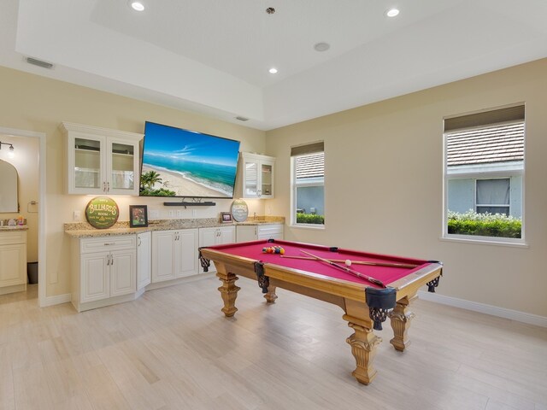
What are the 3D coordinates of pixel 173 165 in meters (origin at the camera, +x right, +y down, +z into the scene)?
(-1.65, -0.65, 4.62)

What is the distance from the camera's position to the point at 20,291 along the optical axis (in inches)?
164

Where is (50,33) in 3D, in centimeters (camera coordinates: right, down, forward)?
(-241, -185, 304)

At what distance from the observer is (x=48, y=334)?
2.81 metres

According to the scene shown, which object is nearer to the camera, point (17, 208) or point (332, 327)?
point (332, 327)

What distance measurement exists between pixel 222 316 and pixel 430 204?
3.08 metres

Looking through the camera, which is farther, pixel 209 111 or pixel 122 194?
pixel 209 111

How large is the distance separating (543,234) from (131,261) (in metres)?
4.89

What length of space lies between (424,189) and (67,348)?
444cm

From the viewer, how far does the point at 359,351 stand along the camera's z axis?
205 centimetres

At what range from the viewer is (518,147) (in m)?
3.30

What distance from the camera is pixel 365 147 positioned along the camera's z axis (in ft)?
14.8

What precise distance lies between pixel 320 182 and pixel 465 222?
93.4 inches

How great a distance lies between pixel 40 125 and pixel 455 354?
5160 millimetres

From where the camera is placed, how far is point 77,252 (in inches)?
135

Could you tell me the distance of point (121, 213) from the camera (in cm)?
418

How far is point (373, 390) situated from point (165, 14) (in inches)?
159

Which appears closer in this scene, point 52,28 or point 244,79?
point 52,28

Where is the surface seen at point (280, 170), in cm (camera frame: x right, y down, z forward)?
(15, -73, 591)

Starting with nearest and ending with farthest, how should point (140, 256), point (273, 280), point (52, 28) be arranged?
point (273, 280), point (52, 28), point (140, 256)

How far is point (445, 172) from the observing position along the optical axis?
377cm

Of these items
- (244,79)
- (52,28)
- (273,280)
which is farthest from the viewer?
(244,79)

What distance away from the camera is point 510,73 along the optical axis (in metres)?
3.25
